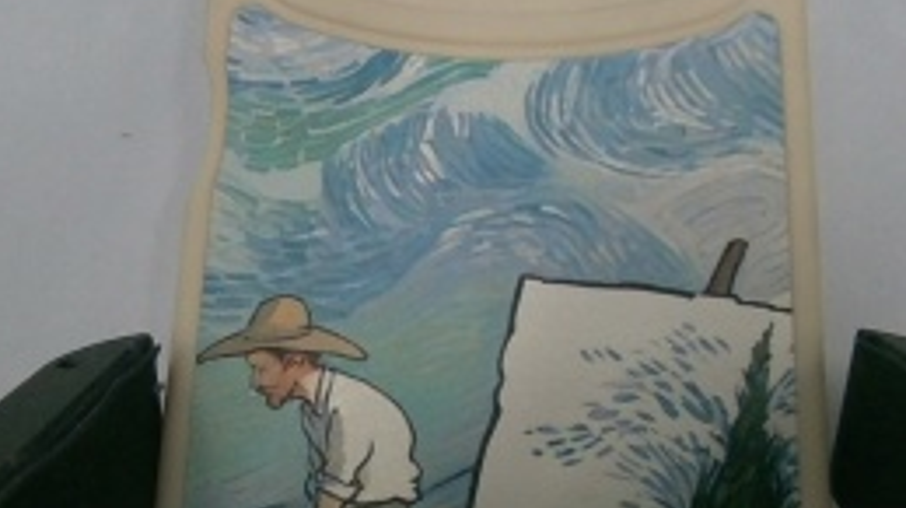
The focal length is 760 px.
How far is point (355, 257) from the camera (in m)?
0.086
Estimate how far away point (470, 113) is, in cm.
9.0
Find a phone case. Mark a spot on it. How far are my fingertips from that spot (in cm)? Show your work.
Where the fingertips would meet: pixel (482, 372), depth ≈ 11.4 cm
Phone case: pixel (494, 506), depth ≈ 7.9 cm
Ahead = object depth − fingertip depth = 7.9 − 11.4 = -3.5 cm
Right of the fingertips ≈ -0.2 cm
Down from the fingertips ≈ 1.2 cm
Straight-line distance = √(ahead² + right² + down²) = √((-3.5)² + (-0.2)² + 1.2²) = 3.7 cm
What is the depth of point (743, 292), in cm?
8.3
